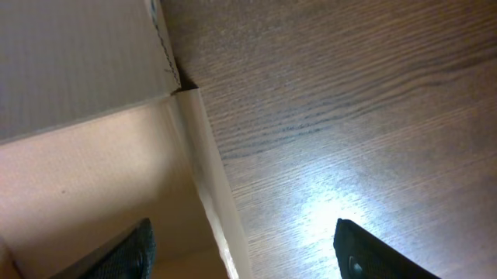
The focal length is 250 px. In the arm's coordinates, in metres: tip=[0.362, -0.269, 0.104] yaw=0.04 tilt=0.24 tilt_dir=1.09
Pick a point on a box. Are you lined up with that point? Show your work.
Box: pixel (111, 163)
Going straight down, the gripper lands at: (229, 152)
Offset right in the image ~ -0.090 m
Offset up in the image ~ -0.005 m
Image right, in the arm's axes = (cos(yaw), sin(yaw)) = (cos(0.04), sin(0.04)) = (0.999, 0.040)
Image up, in the arm's axes = (-sin(yaw), cos(yaw)) = (-0.040, 0.999)
Move = offset right * image right + offset up * image up = -0.090 * (0.999, 0.040) + (-0.005) * (-0.040, 0.999) = (-0.090, -0.009) m
Goal = tip + move = (0.362, -0.269) + (-0.090, -0.009) = (0.272, -0.278) m
Distance to move = sqrt((-0.090)**2 + (-0.009)**2) = 0.090 m
Lined up (within 0.02 m)? 0.090 >= 0.02, so no
